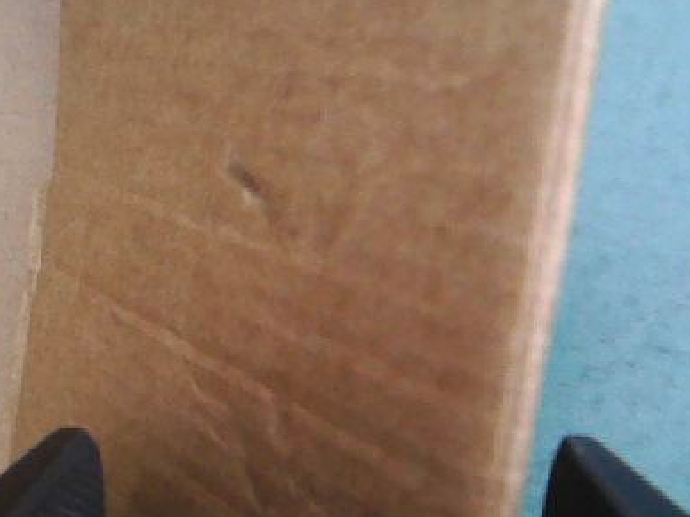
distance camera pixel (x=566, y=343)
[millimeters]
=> around 187 mm
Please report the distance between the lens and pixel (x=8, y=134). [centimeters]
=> around 18.3 cm
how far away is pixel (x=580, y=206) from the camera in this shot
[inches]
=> around 7.2 in
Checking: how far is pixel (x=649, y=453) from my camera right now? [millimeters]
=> around 190 mm
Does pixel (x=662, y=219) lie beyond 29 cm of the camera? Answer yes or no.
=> no
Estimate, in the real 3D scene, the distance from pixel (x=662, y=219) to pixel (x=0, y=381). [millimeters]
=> around 145 mm
